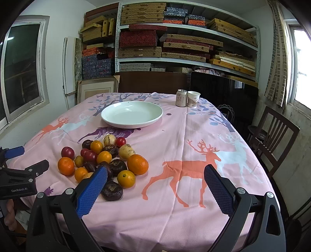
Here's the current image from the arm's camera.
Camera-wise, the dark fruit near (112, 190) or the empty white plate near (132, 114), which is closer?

The dark fruit.

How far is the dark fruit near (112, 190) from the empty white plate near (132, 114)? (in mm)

381 mm.

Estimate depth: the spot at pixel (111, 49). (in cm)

164.2 cm.

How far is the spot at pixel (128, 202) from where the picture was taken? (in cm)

17.9 cm.

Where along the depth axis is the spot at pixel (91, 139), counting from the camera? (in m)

0.360 m.

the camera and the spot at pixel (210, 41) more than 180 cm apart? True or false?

False.

